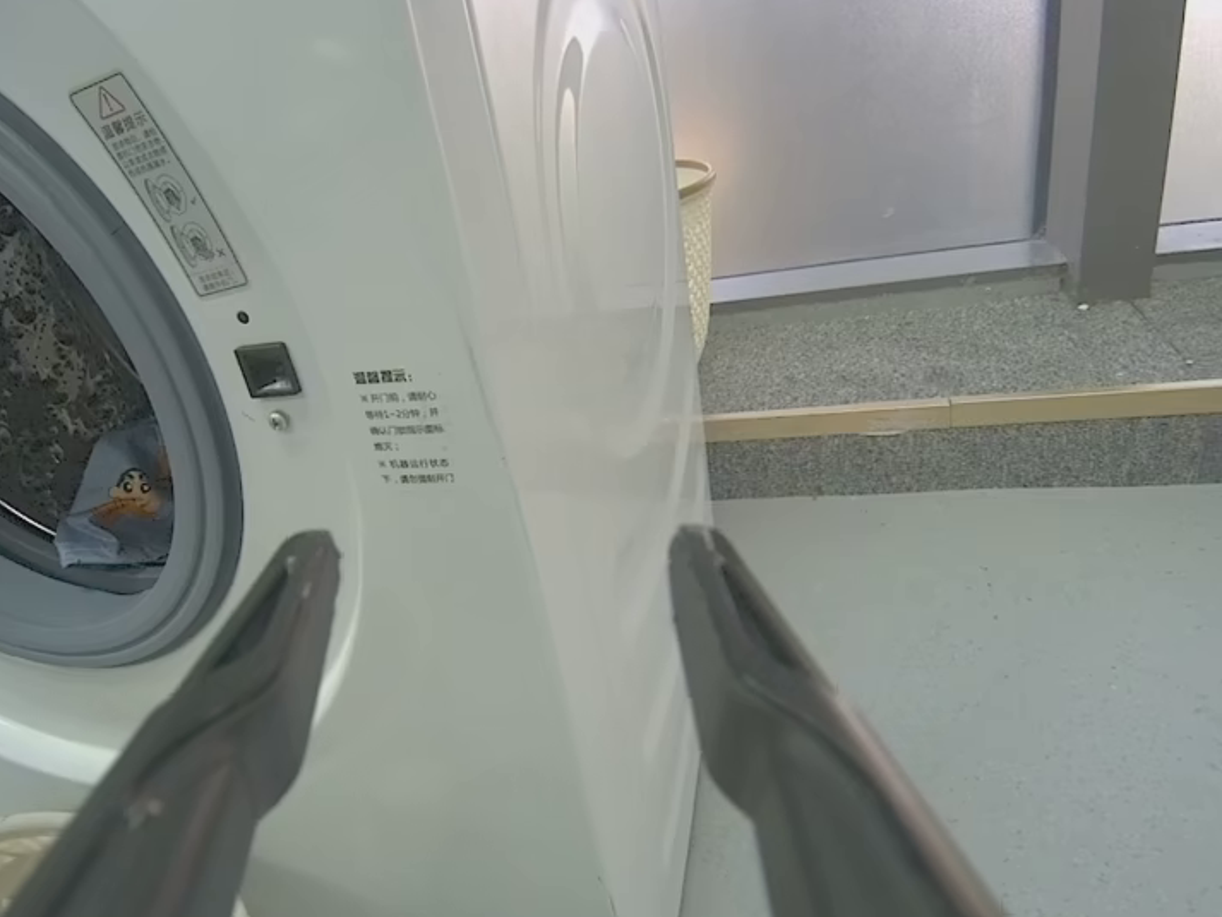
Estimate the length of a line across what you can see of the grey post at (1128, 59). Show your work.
Actual size ≈ 12.9 cm
Edges: (1050, 56), (1179, 62)
Size in the image = √((1179 - 1050)² + (62 - 56)²) = 129 px
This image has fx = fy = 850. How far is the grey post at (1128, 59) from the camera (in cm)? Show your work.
Distance from the camera = focal length × actual size / size in the image = 850 × 12.9 / 129 = 85.0 cm
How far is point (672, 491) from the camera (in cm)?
56.2
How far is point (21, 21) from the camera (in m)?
0.28
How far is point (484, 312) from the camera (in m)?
0.27
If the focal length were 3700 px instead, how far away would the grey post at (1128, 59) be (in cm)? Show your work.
Distance from the camera = focal length × actual size / size in the image = 3700 × 12.9 / 129 = 370.0 cm
